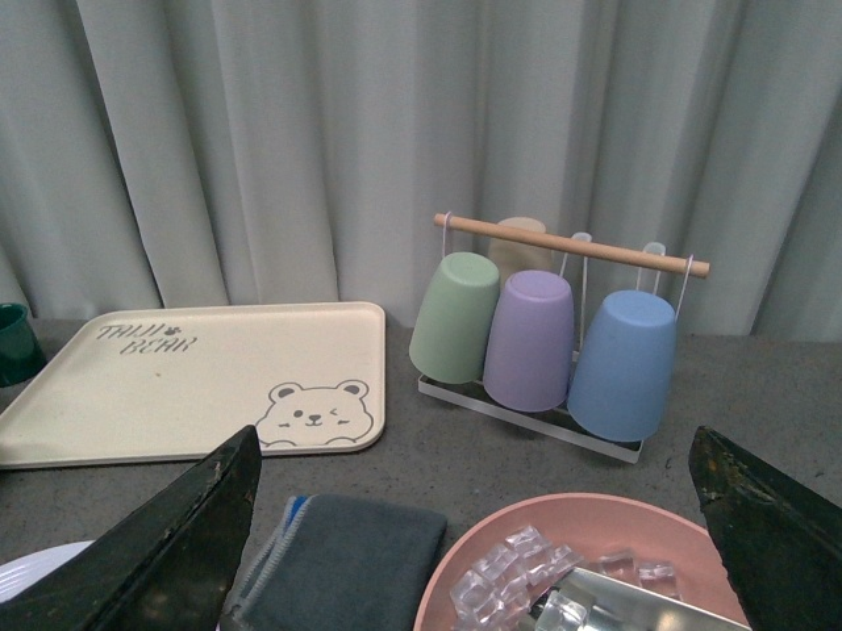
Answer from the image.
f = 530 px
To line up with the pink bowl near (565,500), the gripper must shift right.
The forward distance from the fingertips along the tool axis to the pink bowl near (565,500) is 14.5 centimetres.
